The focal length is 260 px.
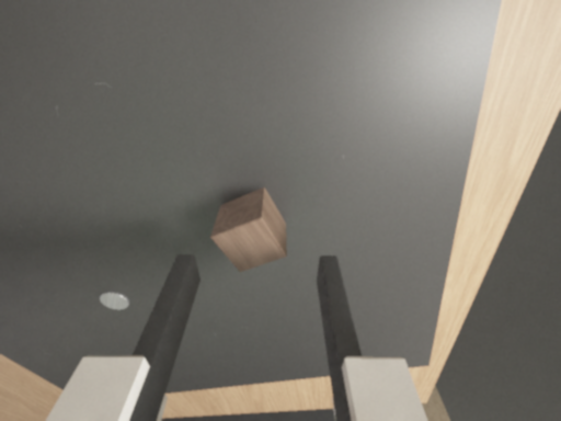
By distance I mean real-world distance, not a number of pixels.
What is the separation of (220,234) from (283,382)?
0.25m

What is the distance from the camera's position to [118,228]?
0.16 meters

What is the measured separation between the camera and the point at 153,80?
0.12m

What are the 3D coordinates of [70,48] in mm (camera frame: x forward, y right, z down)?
(108, -86, -66)

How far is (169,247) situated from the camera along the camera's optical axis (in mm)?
172

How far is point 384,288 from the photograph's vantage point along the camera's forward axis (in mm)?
198

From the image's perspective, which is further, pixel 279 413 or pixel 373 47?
pixel 279 413

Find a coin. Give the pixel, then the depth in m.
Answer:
[114,300], 0.202 m

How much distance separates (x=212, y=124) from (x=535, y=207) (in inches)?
69.41

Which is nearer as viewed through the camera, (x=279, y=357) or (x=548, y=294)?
(x=279, y=357)

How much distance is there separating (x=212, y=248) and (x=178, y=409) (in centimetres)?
29.9

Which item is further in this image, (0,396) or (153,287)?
(0,396)

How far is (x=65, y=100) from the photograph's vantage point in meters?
0.12

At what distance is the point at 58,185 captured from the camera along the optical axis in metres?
0.14

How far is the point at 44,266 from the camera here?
183 mm

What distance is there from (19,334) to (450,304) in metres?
0.37

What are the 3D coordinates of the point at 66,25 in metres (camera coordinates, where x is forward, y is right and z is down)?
(0.103, -0.084, -0.073)

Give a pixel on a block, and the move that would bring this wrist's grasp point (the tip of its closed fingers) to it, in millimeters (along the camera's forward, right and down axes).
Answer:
(250, 230), offset (-6, -3, -19)

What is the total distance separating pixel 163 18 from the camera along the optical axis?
0.334 ft
